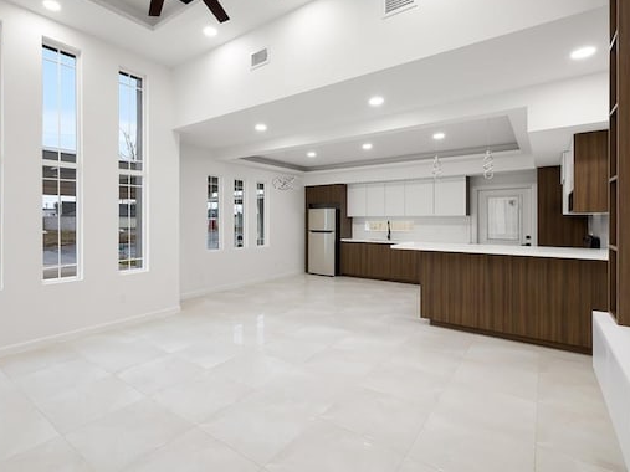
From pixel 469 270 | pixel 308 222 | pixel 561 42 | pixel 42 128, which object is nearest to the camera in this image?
pixel 561 42

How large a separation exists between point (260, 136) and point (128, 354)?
3673 millimetres

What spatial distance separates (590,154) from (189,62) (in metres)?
4.96

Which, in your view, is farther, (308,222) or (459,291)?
(308,222)

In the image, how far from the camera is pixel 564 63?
3.25 m

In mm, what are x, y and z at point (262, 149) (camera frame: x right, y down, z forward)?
(-916, -1482, 5943)

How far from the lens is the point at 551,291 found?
4.00 m

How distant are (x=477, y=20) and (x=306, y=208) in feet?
22.7

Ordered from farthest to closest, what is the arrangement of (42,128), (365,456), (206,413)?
(42,128) > (206,413) > (365,456)

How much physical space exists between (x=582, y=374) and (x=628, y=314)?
5.82 ft

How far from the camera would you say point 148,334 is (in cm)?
402

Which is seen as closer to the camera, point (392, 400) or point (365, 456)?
point (365, 456)

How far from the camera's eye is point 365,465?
6.39 ft

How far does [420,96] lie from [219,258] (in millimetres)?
4647

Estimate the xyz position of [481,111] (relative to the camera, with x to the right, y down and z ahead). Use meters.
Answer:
(1.79, -1.36, 3.98)

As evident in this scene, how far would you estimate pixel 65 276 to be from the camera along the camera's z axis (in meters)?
3.85

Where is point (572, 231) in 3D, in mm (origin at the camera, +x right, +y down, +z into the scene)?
(4269, -78, 6298)

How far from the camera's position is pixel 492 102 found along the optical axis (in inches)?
155

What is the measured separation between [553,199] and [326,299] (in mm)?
4269

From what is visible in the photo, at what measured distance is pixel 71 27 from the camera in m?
3.75

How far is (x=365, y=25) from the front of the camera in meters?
3.15

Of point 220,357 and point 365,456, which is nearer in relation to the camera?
point 365,456

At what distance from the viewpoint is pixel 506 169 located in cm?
664
